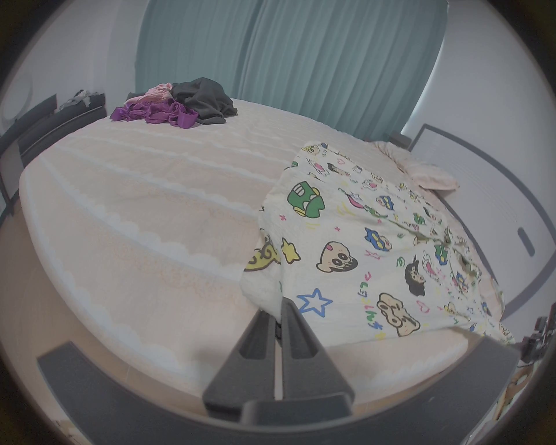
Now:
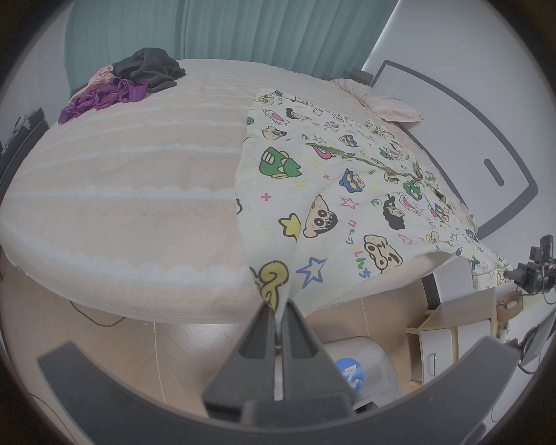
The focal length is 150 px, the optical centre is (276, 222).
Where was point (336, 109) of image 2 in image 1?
[375, 171]
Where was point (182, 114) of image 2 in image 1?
[219, 155]
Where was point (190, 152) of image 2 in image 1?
[212, 204]
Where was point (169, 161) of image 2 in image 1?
[187, 209]
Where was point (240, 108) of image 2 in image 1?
[280, 162]
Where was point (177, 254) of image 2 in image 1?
[160, 334]
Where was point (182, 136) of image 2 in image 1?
[211, 181]
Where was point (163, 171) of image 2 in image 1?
[176, 219]
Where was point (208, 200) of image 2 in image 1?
[213, 276]
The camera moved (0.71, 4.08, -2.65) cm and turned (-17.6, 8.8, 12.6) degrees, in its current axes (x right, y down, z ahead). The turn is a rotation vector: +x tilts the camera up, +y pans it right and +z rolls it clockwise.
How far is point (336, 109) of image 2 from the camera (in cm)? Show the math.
In image 1: (375, 171)
Lens distortion: too large to triangulate
Depth ≈ 41.9 cm
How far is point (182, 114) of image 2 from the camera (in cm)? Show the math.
In image 1: (219, 155)
Lens distortion: too large to triangulate
Depth ≈ 20.4 cm
